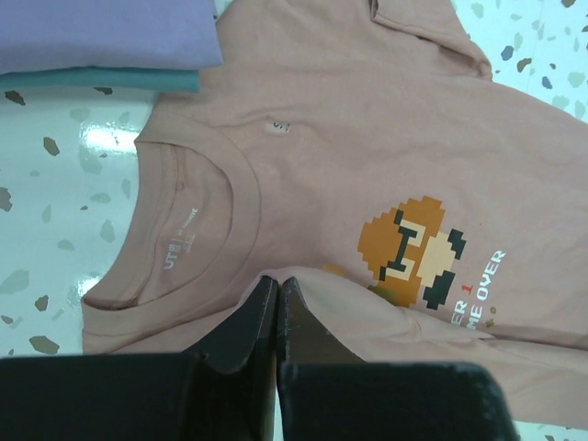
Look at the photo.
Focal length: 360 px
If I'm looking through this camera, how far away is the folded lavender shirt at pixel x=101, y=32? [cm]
18.9 centimetres
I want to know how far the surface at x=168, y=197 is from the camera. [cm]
28.0 centimetres
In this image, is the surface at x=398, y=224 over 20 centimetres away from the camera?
yes
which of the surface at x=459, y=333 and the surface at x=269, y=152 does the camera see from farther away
the surface at x=459, y=333
